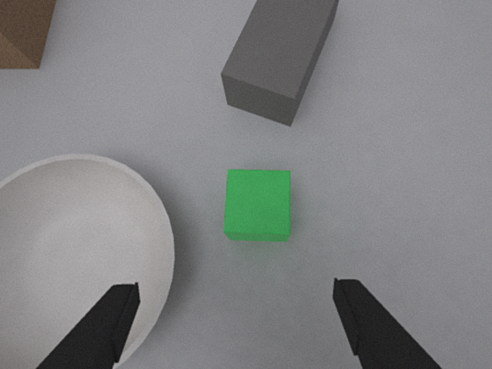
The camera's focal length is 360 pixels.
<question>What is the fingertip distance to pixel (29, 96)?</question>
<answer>8.4 in</answer>
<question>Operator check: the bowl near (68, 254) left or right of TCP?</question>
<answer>left</answer>
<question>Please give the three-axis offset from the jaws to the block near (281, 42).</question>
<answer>1.1 in right / 2.9 in up / 4.8 in forward</answer>
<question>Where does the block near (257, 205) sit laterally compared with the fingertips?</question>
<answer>0.4 in right</answer>
